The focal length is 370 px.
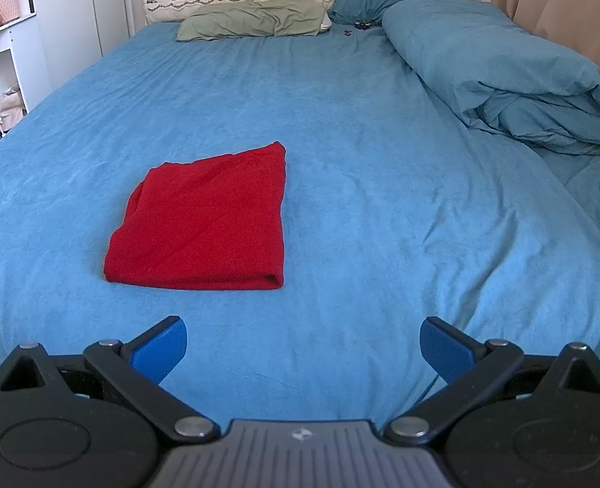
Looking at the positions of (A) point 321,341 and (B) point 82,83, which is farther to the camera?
(B) point 82,83

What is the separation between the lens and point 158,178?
571mm

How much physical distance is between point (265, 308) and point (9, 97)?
133.9 centimetres

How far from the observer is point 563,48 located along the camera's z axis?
0.648 metres

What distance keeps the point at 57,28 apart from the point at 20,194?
43.74 inches

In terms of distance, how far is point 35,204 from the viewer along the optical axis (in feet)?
1.768

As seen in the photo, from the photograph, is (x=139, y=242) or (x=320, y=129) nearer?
(x=139, y=242)

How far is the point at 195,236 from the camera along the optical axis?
0.477 metres

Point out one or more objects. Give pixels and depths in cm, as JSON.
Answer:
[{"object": "garment", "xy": [207, 226], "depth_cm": 49.2}]

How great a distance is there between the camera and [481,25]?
781 mm

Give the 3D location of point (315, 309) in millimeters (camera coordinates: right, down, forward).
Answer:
(18, 73, 411)

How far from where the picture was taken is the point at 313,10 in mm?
1409

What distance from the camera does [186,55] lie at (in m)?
1.121

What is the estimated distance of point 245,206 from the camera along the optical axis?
523mm

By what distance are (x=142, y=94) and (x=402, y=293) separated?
0.841 metres

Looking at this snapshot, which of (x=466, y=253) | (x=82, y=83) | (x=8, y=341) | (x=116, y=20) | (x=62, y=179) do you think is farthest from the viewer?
(x=116, y=20)

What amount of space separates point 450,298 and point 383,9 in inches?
63.49

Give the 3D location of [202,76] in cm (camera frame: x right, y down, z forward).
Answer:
(-28.2, -48.3, 95.8)
